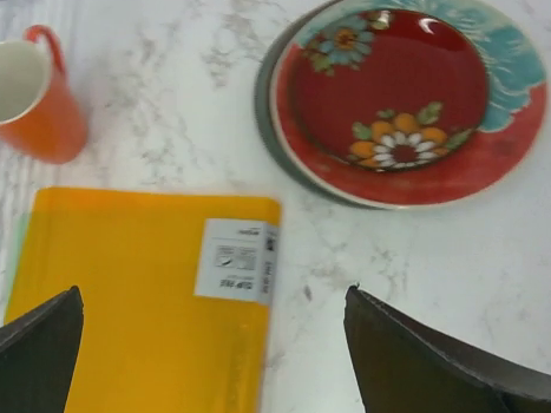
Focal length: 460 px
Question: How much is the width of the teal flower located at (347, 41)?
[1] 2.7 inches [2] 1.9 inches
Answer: 2

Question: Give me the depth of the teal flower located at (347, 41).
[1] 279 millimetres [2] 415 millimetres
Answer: 2

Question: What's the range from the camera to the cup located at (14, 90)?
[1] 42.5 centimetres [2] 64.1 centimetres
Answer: 1

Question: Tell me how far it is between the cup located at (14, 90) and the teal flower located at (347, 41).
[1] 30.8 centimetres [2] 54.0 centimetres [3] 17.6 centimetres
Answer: 1

